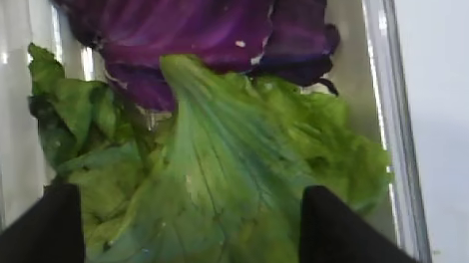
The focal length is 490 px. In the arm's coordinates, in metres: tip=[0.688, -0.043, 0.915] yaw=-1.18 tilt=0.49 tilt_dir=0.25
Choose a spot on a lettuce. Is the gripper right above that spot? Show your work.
Lettuce: pixel (219, 193)
Going straight down, the gripper lands at: (178, 197)
Error right in the image ≈ 0.014 m
Error up in the image ≈ 0.002 m
Image right, in the arm's axes = (cos(yaw), sin(yaw)) = (cos(-1.18), sin(-1.18)) = (0.381, -0.925)
Image up, in the arm's axes = (-sin(yaw), cos(yaw)) = (0.925, 0.381)
Move = error right × image right + error up × image up = 0.014 × (0.381, -0.925) + 0.002 × (0.925, 0.381) = (0.007, -0.012) m
Target = tip + move = (0.688, -0.043) + (0.007, -0.012) = (0.695, -0.055) m
Distance to move = √(0.007² + (-0.012)²) = 0.014 m
Lined up (within 0.02 m)? 0.014 < 0.02, so yes
